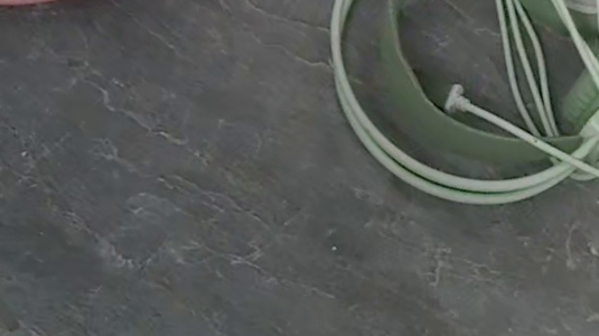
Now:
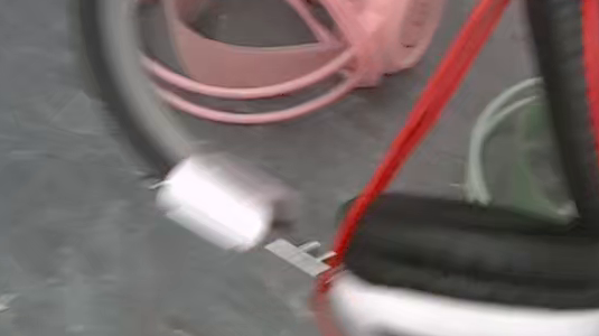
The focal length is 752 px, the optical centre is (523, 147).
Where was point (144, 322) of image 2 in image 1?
out of view
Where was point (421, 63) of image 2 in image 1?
out of view
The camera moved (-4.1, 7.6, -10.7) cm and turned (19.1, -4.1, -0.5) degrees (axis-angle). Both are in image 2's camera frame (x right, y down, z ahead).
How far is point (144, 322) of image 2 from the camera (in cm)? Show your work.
Same point in image 1: out of view, so can't triangulate
Depth by eye ~ 41.2 cm
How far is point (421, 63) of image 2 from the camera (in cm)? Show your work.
Same point in image 1: out of view, so can't triangulate
Depth by eye ~ 61.8 cm
